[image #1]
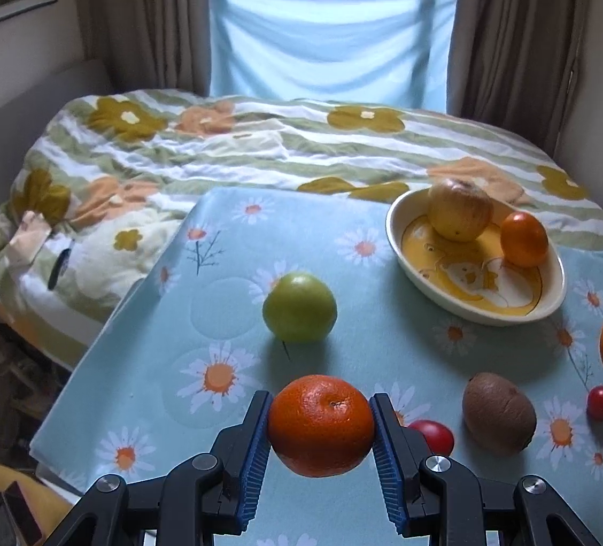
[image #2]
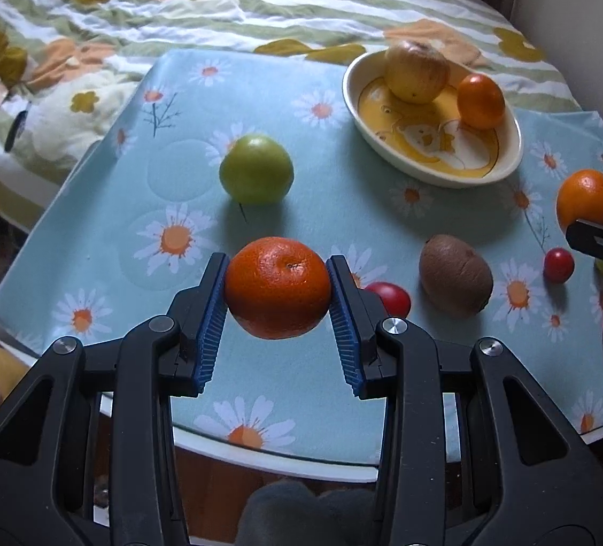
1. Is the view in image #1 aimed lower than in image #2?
no
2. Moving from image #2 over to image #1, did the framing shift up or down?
up
